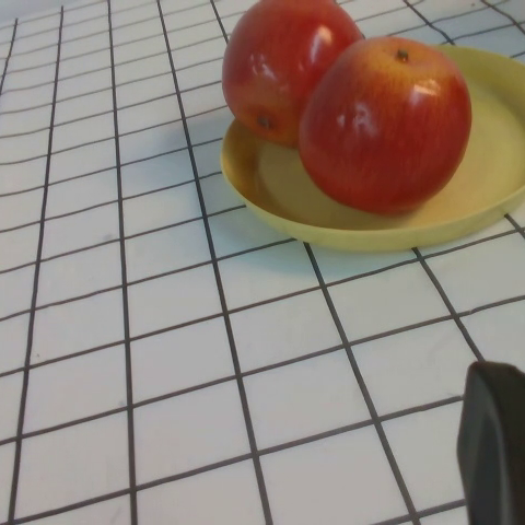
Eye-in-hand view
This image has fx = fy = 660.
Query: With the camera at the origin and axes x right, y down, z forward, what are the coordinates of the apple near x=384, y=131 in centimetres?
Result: (5.3, -6.1, 28.8)
